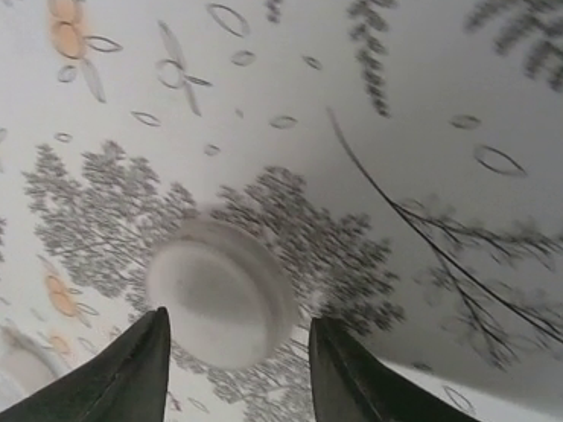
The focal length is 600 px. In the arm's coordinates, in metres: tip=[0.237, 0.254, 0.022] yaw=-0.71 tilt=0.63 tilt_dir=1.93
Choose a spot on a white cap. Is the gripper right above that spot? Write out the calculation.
White cap: pixel (216, 294)
Spot straight below the gripper: (250, 314)
Offset right in the image ≈ -0.011 m
Offset up in the image ≈ 0.002 m
Image right, in the arm's axes = (cos(yaw), sin(yaw)) = (cos(-0.71), sin(-0.71)) = (0.758, -0.652)
Image up, in the arm's axes = (-sin(yaw), cos(yaw)) = (0.652, 0.758)
Move = offset right · image right + offset up · image up = -0.011 · (0.758, -0.652) + 0.002 · (0.652, 0.758) = (-0.007, 0.009) m
New position = tip + move = (0.237, 0.254) + (-0.007, 0.009) = (0.230, 0.263) m
Length of the move = √((-0.007)² + 0.009²) = 0.011 m
Lined up (within 0.02 m)? 0.011 < 0.02, so yes
